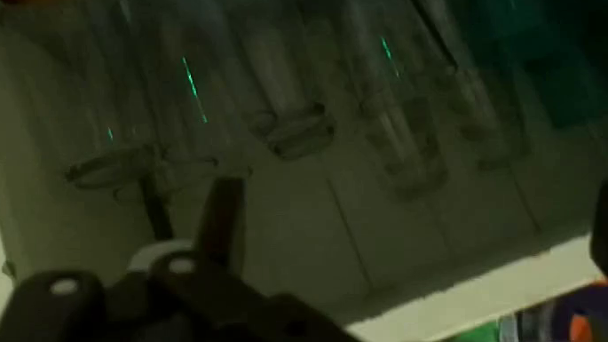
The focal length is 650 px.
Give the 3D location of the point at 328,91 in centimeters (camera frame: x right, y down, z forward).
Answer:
(2.4, -7.7, 62.7)

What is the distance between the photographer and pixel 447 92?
1.953 ft

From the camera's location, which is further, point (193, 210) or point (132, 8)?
point (193, 210)

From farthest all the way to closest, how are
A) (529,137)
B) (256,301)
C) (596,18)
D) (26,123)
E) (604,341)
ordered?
(529,137), (596,18), (26,123), (604,341), (256,301)

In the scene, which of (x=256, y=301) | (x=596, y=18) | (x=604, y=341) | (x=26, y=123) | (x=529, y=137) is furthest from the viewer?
(x=529, y=137)

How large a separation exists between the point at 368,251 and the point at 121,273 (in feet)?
0.789

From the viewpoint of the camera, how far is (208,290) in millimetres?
109

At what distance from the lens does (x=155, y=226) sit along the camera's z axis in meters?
0.658

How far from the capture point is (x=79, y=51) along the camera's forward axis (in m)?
0.466

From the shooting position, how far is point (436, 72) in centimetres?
58.1

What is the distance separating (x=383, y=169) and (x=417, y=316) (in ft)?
1.010

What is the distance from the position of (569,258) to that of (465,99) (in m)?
0.304

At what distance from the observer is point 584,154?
62.3 cm

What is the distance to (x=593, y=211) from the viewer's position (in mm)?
619

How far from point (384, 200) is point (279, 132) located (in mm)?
169

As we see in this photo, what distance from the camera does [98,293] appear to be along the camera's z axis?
108 mm

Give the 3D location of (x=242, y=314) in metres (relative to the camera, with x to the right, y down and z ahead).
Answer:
(-0.009, 0.021, 0.097)

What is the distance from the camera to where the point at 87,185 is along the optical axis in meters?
0.458

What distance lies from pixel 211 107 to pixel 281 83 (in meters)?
0.057

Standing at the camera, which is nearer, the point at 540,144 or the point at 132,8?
the point at 132,8

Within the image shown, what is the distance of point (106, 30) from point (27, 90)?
0.232ft

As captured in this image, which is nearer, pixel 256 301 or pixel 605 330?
pixel 256 301

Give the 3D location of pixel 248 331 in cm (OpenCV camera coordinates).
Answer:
(-0.8, 2.2, 9.2)
